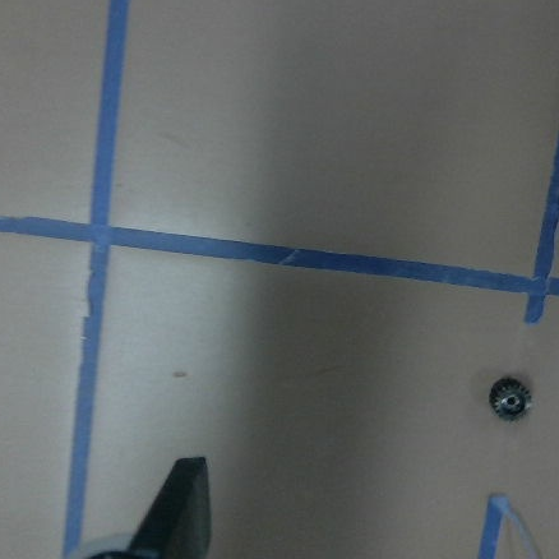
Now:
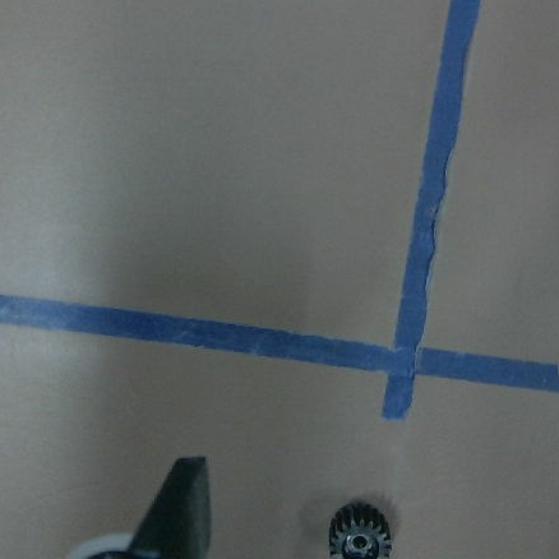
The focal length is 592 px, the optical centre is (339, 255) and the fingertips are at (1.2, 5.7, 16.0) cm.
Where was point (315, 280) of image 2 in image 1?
[484, 235]
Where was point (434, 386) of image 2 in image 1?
[557, 302]
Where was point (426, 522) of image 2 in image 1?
[551, 389]
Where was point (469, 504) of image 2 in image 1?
out of view
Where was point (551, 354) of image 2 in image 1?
out of view
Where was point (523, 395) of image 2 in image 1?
out of view
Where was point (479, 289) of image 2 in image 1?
out of view
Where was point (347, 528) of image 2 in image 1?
[503, 391]
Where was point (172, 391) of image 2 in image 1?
[393, 307]
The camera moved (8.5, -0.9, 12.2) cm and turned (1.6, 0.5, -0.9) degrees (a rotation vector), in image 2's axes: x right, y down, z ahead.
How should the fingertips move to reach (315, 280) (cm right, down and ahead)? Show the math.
In image 1: (484, 235)
Lens distortion: small
With the camera's turn undone = (484, 235) rotated by (-1.6, -0.5, 0.9) degrees = (479, 254)
Shift in x = 479 − 315 = 164 px
Pixels from centre = 479 − 339 = 140 px
Depth = (focal length × move right − pixels from centre × move ahead) ÷ shift = (592 × 8.5 − 140 × 12.2) ÷ 164 = (5032 − 1708) ÷ 164 = 3324 ÷ 164 = 20.3 cm
Right of the camera = (x − centre x) × depth ÷ focal length = (315 − 339) × 20.3 ÷ 592 = -0.8 cm
Down from the camera = (y − centre y) × depth ÷ focal length = (280 − 255) × 20.3 ÷ 592 = 0.9 cm
From the fingertips = (right, down, depth) − fingertips = (-0.8, 0.9, 20.3) − (1.2, 5.7, 16.0) = (-2.0, -4.8, 4.3) cm
Between the fingers? no
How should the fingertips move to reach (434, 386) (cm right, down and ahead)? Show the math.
In image 1: (557, 302)
Lens distortion: small
With the camera's turn undone = (557, 302) rotated by (-1.6, -0.5, 0.9) degrees = (551, 322)
Shift in x = 551 − 434 = 117 px
Pixels from centre = 551 − 339 = 212 px
Depth = (focal length × move right − pixels from centre × move ahead) ÷ shift = (592 × 8.5 − 212 × 12.2) ÷ 117 = (5032 − 2586.4) ÷ 117 = 2445.6 ÷ 117 = 20.9 cm
Right of the camera = (x − centre x) × depth ÷ focal length = (434 − 339) × 20.9 ÷ 592 = 3.4 cm
Down from the camera = (y − centre y) × depth ÷ focal length = (386 − 255) × 20.9 ÷ 592 = 4.6 cm
From the fingertips = (right, down, depth) − fingertips = (3.4, 4.6, 20.9) − (1.2, 5.7, 16.0) = (2.2, -1.1, 4.9) cm
Between the fingers? no
